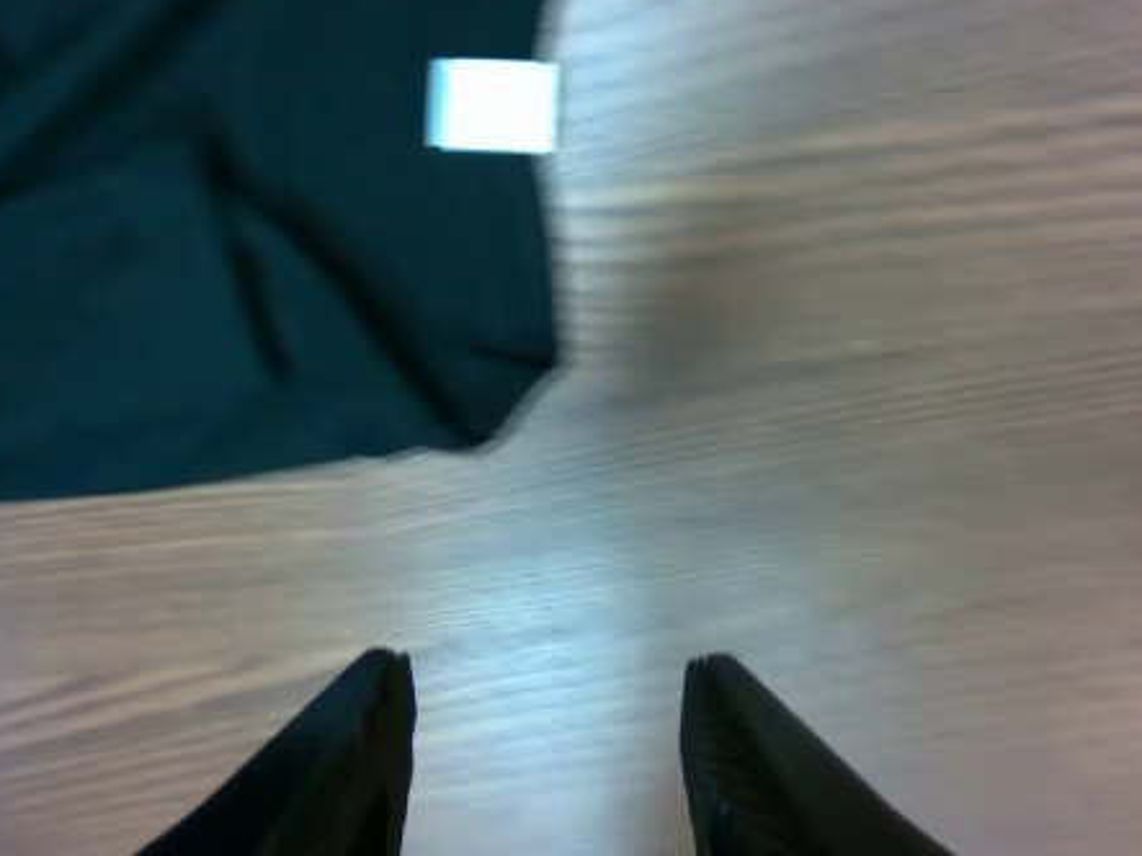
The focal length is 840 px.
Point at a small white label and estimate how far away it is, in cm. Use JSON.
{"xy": [491, 107], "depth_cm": 26.6}
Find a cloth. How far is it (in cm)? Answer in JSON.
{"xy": [125, 266], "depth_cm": 29.2}
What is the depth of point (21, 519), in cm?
32.9
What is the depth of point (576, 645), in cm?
32.2
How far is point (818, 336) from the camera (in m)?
0.278
